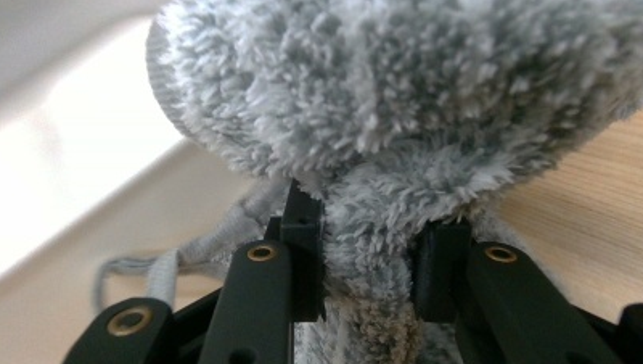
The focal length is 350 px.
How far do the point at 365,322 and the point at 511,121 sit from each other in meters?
0.05

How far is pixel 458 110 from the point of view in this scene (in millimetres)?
61

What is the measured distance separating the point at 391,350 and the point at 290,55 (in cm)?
7.2

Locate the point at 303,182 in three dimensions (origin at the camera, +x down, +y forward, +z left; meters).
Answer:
(0.000, 0.081, 0.004)

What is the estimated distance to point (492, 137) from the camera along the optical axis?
0.07 meters

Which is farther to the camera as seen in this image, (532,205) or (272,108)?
(532,205)

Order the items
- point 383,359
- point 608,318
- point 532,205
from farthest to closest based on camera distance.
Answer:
point 532,205
point 608,318
point 383,359

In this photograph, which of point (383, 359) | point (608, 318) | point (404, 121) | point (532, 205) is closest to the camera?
point (404, 121)

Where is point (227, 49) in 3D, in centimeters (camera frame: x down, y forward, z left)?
(-2.4, 6.3, 1.7)

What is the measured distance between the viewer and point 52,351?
174 mm

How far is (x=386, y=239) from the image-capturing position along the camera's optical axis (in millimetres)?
75

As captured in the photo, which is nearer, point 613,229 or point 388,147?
point 388,147

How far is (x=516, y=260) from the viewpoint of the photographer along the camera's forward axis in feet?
0.23

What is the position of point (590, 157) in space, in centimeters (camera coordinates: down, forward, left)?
(-1.0, 14.4, -11.3)

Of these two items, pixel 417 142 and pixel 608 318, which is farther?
pixel 608 318

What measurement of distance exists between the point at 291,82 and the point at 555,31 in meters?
0.04

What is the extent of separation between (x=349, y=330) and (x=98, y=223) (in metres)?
0.19

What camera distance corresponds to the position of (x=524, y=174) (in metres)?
0.07

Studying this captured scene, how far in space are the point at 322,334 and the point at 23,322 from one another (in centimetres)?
19.0

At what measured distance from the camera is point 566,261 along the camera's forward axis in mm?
126

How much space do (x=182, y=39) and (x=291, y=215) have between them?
41 mm

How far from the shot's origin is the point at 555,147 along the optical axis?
6.3 cm

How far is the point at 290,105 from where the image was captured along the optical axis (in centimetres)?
6.3
